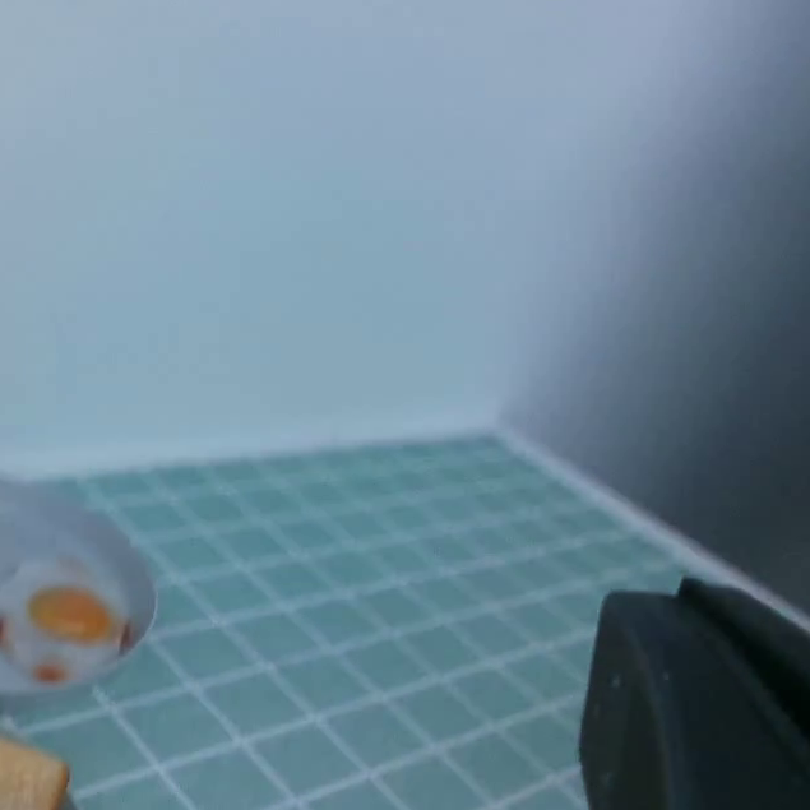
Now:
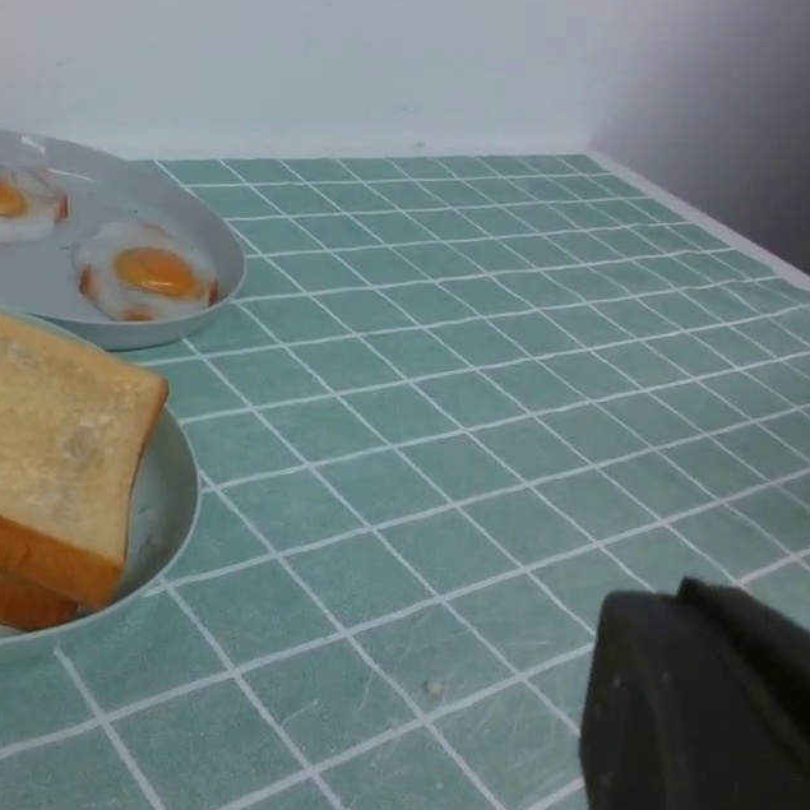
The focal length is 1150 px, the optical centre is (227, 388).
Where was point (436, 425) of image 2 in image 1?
[341, 770]
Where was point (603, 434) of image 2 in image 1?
[505, 765]
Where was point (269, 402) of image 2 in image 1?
[175, 758]
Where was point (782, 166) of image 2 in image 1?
[687, 424]
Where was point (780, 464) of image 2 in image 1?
hidden
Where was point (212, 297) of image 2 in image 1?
[124, 640]
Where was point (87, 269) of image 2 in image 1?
[2, 617]
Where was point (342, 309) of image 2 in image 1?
[254, 634]
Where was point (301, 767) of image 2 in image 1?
out of view
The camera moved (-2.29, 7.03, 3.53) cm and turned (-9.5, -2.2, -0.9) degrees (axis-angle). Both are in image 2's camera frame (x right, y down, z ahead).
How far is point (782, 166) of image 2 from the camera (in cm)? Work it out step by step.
Match in image 1: (687, 424)
Lens distortion: small
Corrected for the turn = (687, 424) rotated by (9.5, 2.2, 0.9) degrees = (744, 239)
Shift in y = 239 - 166 = 73 px
Pixels from centre = 239 - 388 = -149 px
Depth = (focal length * move down - pixels from centre * move ahead) / shift = (1150 * 7.03 - (-149) * 3.53) / 73 = (8084.5 - (-525.97)) / 73 = 8610.47 / 73 = 118.0 cm
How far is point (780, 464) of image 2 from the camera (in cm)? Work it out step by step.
Match in image 1: hidden, so can't triangulate
Depth by eye ~ 58.4 cm
